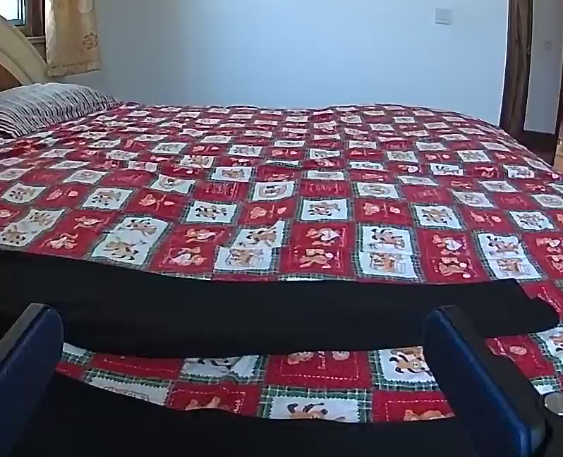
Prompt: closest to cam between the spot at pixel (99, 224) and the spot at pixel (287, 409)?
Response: the spot at pixel (287, 409)

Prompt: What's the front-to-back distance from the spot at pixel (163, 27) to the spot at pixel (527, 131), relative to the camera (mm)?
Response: about 1594 millimeters

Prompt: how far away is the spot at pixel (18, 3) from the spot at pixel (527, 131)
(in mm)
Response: about 4493 millimeters

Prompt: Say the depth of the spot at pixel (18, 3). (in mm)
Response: about 1592 millimeters

